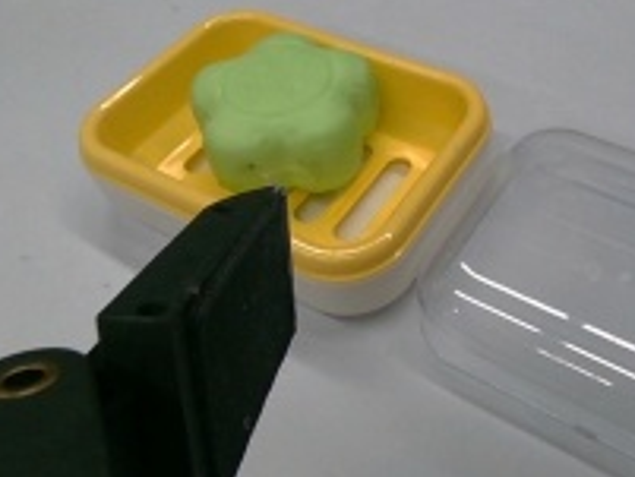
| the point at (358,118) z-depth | 239 mm |
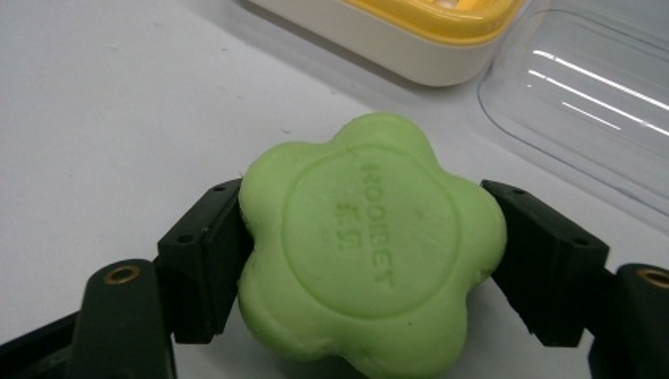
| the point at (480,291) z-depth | 105 mm |
